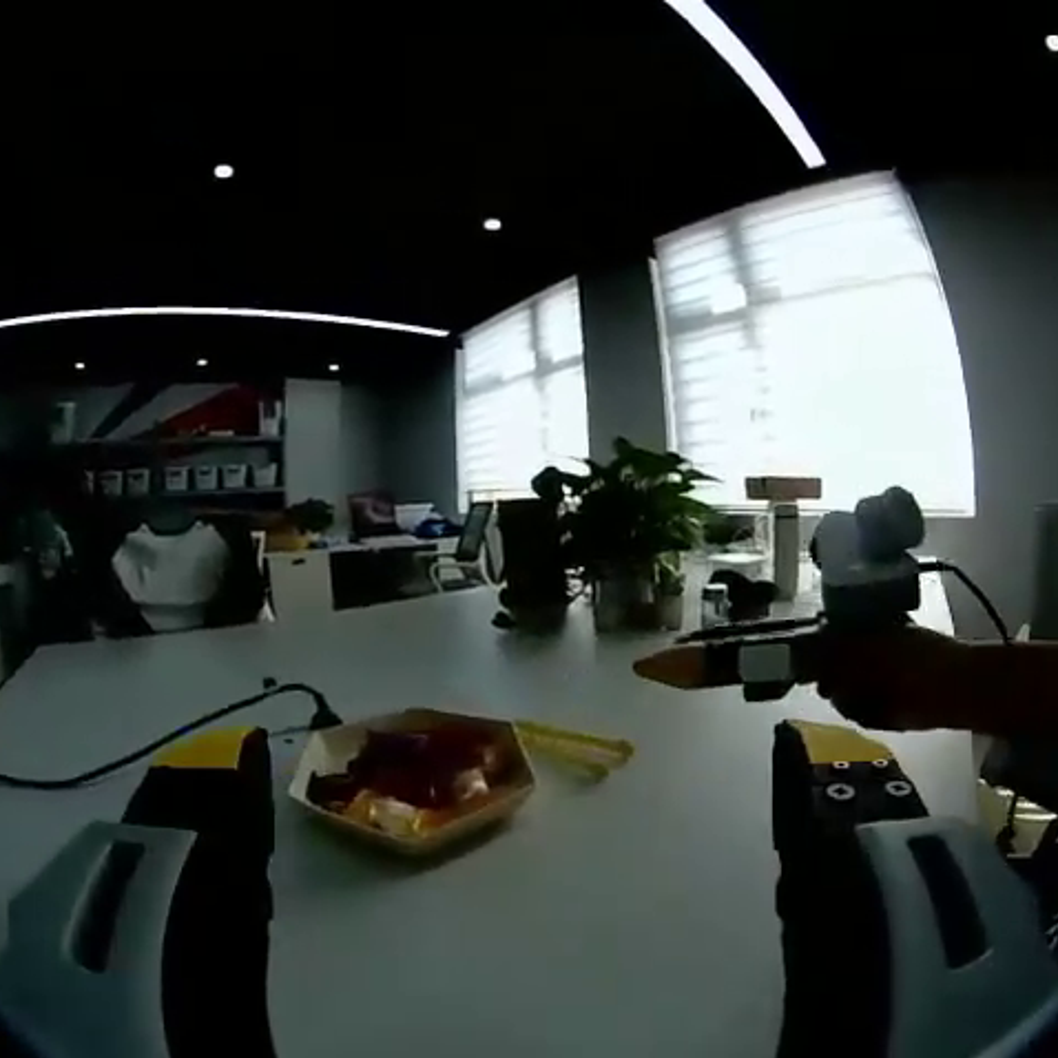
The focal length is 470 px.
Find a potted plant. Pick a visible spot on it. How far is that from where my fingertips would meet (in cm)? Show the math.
Where the fingertips would meet: at (514, 706), depth ≈ 12.4 cm
Potted plant: at (631, 514), depth ≈ 86.1 cm
Forward = object depth - fingertip depth = 86.1 - 12.4 = 73.7 cm
Right of the fingertips ≈ 20.6 cm
Down from the fingertips ≈ -7.3 cm
Distance = √(forward² + right² + down²) = √(73.7² + 20.6² + (-7.3)²) = 76.9 cm
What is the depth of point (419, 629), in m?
0.899
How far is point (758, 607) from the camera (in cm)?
78.8
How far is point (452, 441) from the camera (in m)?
4.273
